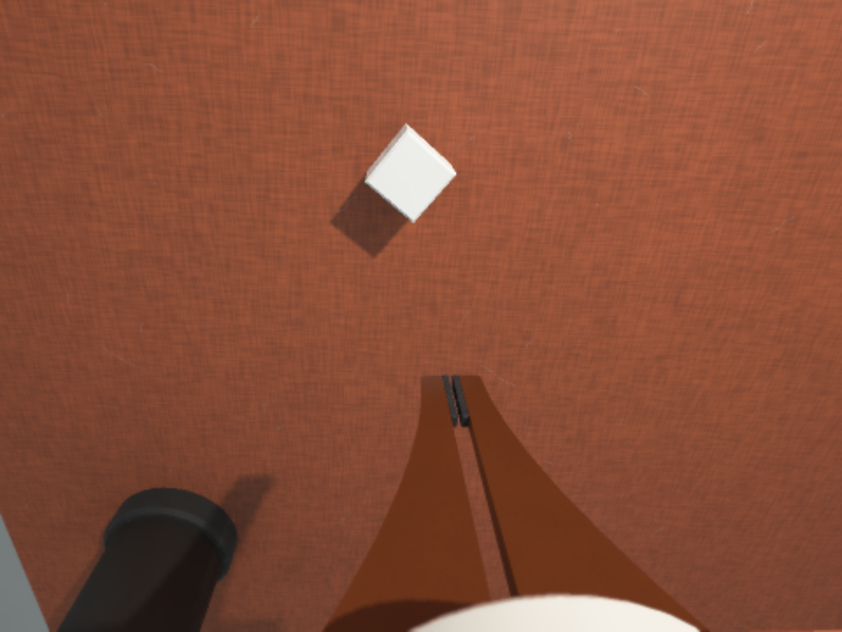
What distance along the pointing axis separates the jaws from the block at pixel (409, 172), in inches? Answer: 4.0 in
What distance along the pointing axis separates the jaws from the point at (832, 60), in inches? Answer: 5.0 in
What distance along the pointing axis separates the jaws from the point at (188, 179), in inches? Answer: 5.3 in
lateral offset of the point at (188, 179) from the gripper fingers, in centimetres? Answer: 11.8 cm to the left
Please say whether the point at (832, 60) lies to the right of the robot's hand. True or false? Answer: true
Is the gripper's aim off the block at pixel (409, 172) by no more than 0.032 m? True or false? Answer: false
